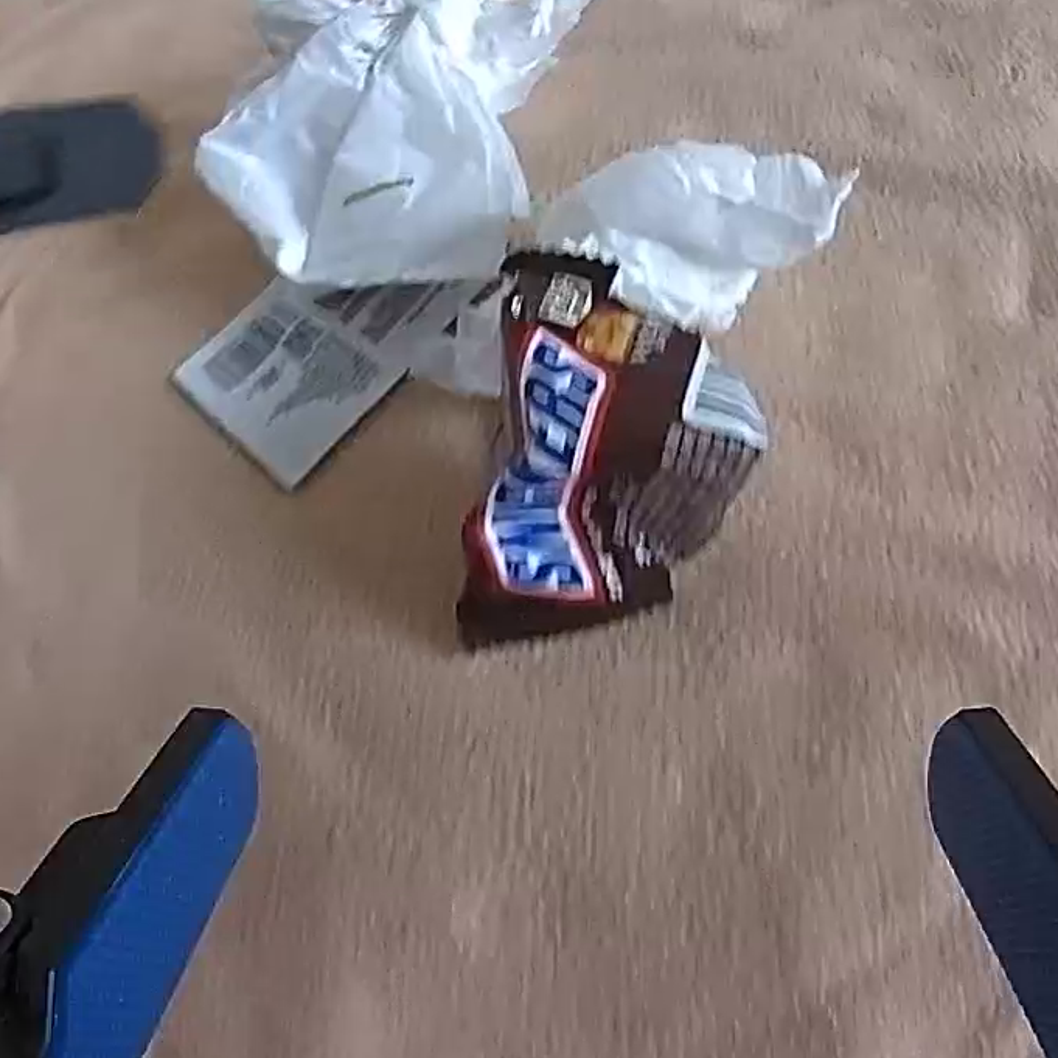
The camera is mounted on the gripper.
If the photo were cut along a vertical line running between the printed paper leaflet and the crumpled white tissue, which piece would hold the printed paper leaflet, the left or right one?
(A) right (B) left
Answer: B
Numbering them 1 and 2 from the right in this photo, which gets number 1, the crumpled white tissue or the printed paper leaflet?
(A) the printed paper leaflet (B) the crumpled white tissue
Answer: B
